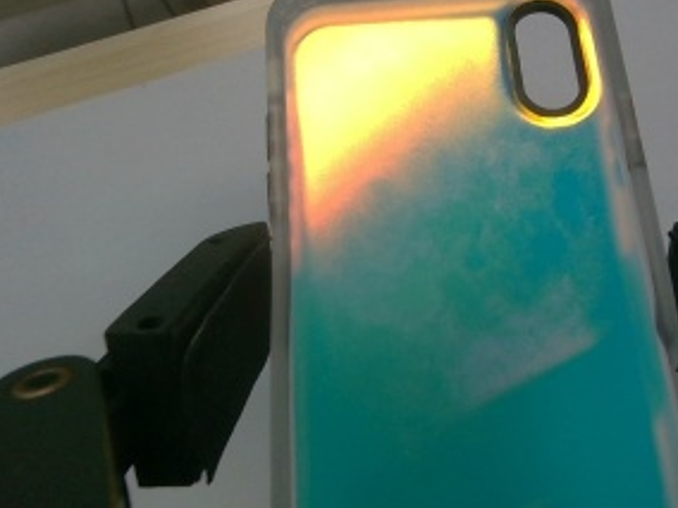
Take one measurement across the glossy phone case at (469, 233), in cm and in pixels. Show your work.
Actual size ≈ 6.6 cm
Opposite edges: (274, 237), (661, 231)
Apparent size = √((661 - 274)² + (237 - 231)²) = 387 px
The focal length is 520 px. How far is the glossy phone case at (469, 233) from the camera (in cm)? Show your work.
Distance from the camera = focal length · actual size / apparent size = 520 · 6.6 / 387 = 8.9 cm
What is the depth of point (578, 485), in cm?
7.8
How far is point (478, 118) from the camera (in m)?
0.09
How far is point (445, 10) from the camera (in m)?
0.10
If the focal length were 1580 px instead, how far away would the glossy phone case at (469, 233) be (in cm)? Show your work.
Distance from the camera = focal length · actual size / apparent size = 1580 · 6.6 / 387 = 26.9 cm
